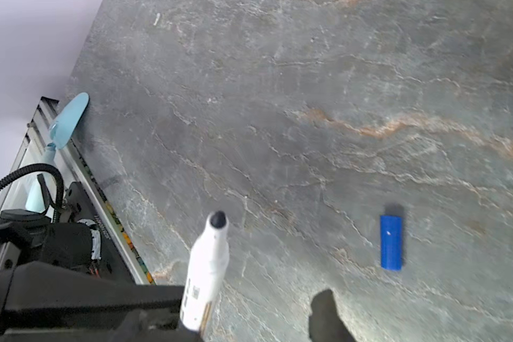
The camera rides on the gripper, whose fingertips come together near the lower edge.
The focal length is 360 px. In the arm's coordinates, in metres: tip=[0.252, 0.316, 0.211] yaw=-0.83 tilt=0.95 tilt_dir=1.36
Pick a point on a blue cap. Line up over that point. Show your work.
Blue cap: pixel (389, 221)
Spot straight below the gripper: (408, 265)
Gap right in the picture ≈ -0.006 m
Gap up in the picture ≈ 0.027 m
Picture right, in the arm's axes = (cos(yaw), sin(yaw)) = (cos(-0.83), sin(-0.83)) = (0.675, -0.738)
Picture up, in the arm's axes = (-sin(yaw), cos(yaw)) = (0.738, 0.675)
Move = gap right × picture right + gap up × picture up = -0.006 × (0.675, -0.738) + 0.027 × (0.738, 0.675) = (0.016, 0.023) m
Target = tip + move = (0.252, 0.316) + (0.016, 0.023) = (0.268, 0.339) m
Distance to move = √(0.016² + 0.023²) = 0.028 m
Already lined up (within 0.02 m)? 0.028 ≥ 0.02, so no
